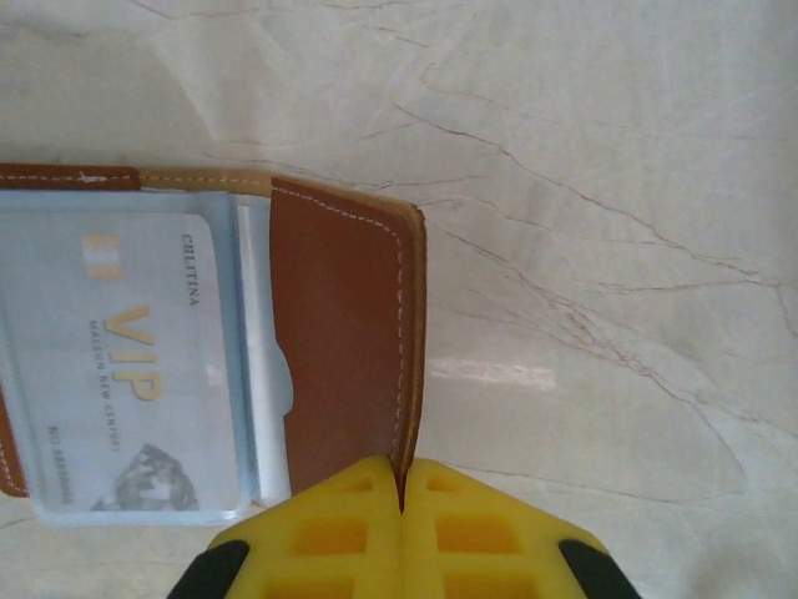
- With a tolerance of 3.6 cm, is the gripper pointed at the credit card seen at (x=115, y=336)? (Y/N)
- N.
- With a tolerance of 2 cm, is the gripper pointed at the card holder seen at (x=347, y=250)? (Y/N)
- N.
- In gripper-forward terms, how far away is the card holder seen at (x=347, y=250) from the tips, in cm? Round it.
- 4 cm.
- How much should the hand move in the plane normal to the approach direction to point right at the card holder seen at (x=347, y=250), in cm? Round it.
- 1 cm left / 3 cm up.
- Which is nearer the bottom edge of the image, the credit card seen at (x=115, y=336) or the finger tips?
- The finger tips.
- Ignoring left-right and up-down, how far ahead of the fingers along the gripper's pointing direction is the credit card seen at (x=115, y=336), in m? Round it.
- 0.04 m.
